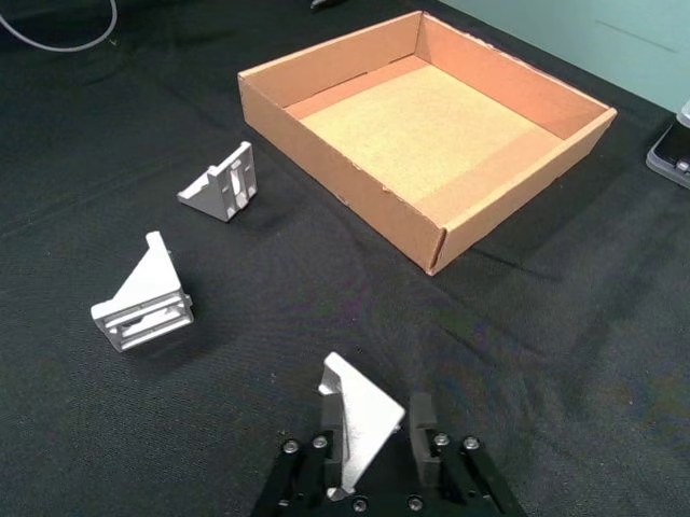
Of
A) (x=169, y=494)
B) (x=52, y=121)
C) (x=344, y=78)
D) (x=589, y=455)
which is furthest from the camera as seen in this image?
(x=344, y=78)

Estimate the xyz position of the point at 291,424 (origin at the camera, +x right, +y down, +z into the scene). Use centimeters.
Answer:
(-2.5, 7.8, 19.8)

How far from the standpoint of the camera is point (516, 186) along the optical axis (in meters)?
0.255

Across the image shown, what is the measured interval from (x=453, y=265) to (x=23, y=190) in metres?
0.285

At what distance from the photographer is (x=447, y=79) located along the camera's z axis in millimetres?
399

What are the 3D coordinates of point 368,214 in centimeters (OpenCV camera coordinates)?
(1.5, -2.9, 27.3)

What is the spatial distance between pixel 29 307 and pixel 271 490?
19.0cm

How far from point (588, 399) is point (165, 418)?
20.9 centimetres

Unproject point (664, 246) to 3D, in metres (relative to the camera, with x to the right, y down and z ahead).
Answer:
(0.219, -0.009, 0.287)

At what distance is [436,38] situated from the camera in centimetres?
39.5

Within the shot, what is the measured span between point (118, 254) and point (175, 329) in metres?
0.067

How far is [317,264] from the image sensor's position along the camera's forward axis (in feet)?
0.842

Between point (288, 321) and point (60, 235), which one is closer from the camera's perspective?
point (288, 321)

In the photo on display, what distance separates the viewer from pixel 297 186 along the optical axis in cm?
29.6

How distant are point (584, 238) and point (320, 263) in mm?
181

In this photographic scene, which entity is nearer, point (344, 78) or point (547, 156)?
point (547, 156)

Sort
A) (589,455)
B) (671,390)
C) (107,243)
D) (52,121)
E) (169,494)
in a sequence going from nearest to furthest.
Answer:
1. (169,494)
2. (589,455)
3. (671,390)
4. (107,243)
5. (52,121)

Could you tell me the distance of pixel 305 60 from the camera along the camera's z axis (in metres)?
0.338

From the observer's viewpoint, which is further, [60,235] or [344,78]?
[344,78]

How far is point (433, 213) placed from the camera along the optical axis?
0.287m

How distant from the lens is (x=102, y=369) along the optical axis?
0.208 meters

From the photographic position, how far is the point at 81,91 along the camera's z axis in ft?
1.145

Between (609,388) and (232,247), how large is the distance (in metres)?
0.224
